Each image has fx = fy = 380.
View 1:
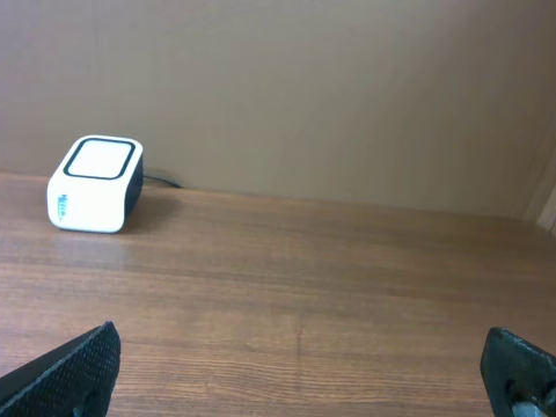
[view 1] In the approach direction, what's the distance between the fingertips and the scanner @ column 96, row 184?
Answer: Approx. 350 millimeters.
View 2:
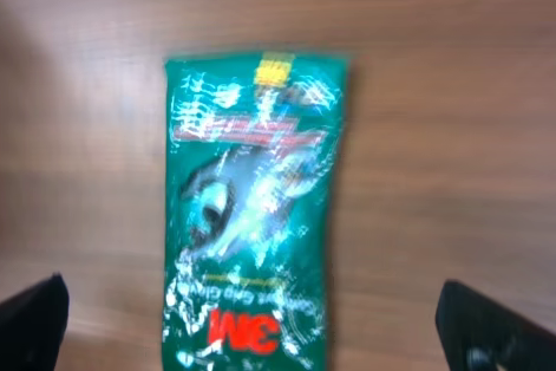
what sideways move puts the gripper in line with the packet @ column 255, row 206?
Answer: 1 millimeter to the right.
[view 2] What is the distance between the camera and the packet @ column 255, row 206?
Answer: Approximately 290 millimeters.
